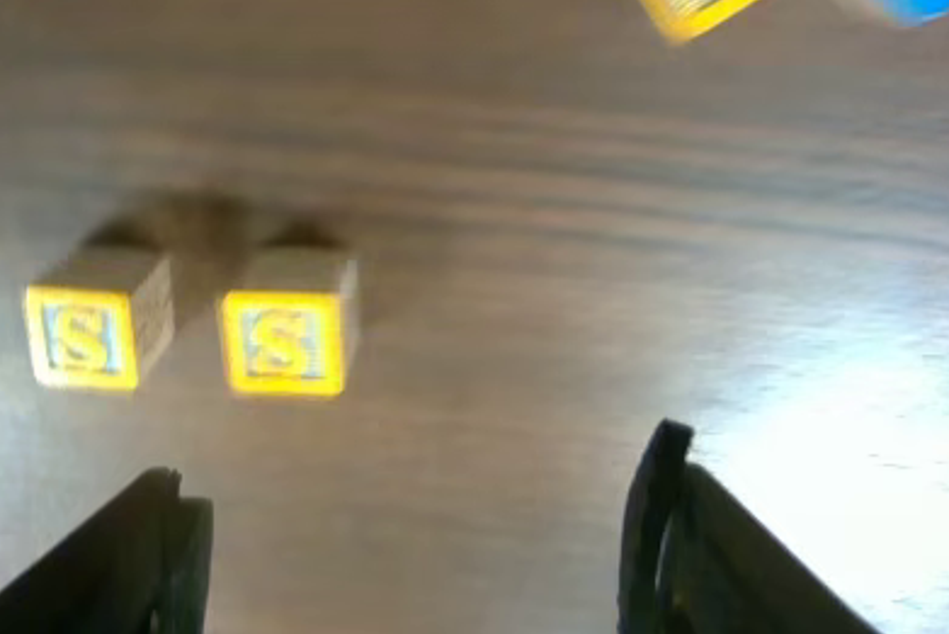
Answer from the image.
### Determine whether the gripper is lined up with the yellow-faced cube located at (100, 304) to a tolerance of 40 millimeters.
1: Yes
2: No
2

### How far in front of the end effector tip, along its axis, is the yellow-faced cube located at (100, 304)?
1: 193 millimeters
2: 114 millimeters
2

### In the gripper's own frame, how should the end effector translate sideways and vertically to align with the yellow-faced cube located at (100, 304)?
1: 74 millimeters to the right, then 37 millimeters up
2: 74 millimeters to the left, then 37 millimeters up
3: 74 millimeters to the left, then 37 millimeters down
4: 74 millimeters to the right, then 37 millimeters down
3

